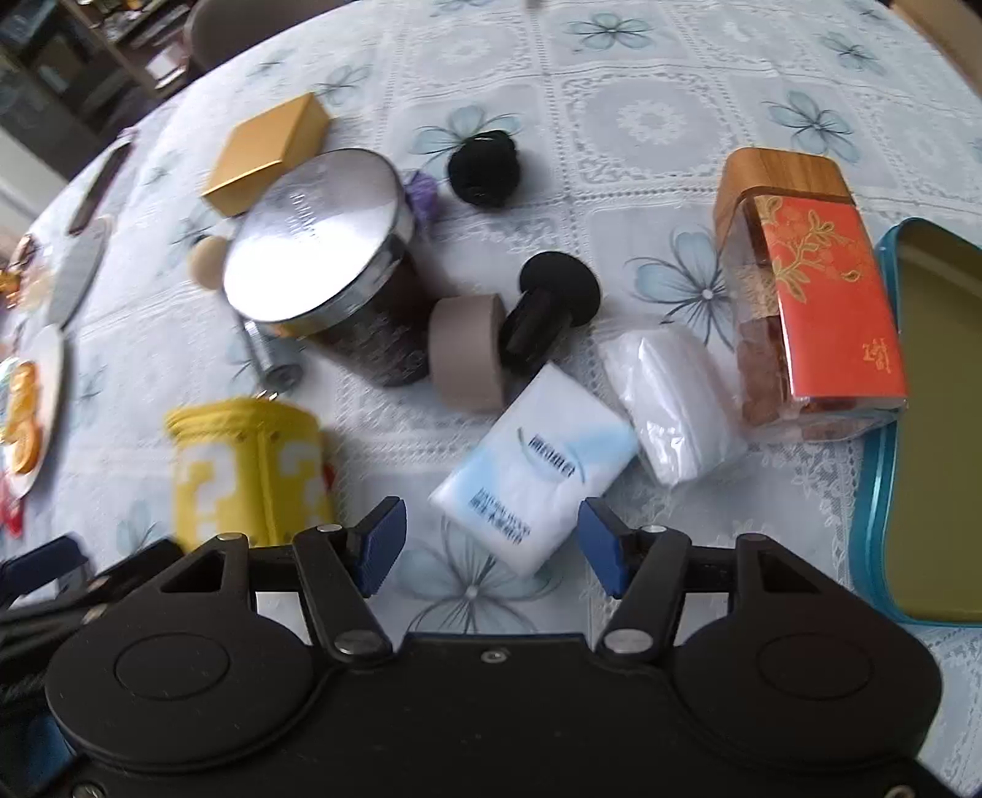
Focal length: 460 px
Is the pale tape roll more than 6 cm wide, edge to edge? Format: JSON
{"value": false}
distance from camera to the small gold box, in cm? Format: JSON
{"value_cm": 26.3}
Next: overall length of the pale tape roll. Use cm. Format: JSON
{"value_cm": 4.6}
